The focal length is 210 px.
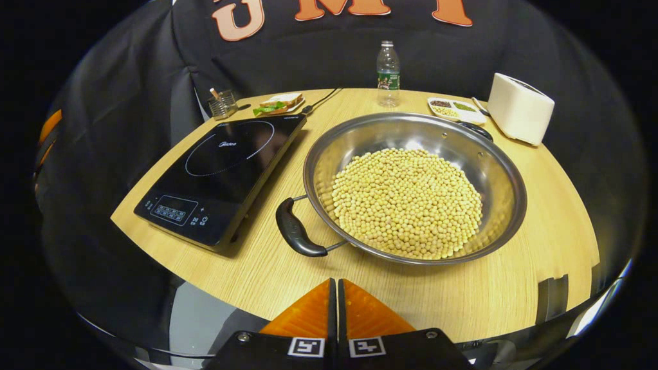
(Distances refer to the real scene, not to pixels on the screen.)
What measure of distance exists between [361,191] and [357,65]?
70.3cm

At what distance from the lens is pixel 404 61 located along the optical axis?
62.8 centimetres

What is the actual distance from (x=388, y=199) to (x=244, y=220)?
8.34 inches

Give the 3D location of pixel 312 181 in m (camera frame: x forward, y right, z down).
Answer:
(0.227, -0.018, -0.004)

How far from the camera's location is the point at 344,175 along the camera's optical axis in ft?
0.98

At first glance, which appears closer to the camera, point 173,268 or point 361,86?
point 173,268

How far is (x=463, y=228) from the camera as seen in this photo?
207mm

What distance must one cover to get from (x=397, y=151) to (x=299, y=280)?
0.27m

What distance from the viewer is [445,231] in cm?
21.2

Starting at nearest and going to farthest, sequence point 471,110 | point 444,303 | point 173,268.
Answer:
point 444,303 → point 173,268 → point 471,110

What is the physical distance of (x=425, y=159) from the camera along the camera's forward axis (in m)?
0.31

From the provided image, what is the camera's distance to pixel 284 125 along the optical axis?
407 millimetres

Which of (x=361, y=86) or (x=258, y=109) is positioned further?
(x=361, y=86)

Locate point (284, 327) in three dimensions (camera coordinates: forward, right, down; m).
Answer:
(0.077, -0.023, 0.079)

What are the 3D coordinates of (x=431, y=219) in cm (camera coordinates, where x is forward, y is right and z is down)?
(22.8, 12.6, 4.8)

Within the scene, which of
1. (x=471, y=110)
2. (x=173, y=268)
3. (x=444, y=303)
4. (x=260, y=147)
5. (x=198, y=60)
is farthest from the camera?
(x=198, y=60)

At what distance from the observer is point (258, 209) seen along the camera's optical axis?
11.94 inches

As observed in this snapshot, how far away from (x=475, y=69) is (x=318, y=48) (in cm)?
63.4

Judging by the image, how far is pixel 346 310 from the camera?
0.315ft

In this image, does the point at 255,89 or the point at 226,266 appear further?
the point at 255,89

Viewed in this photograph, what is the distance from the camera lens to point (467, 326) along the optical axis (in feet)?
0.41

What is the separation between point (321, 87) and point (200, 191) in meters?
0.75

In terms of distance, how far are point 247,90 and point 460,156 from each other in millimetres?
1011
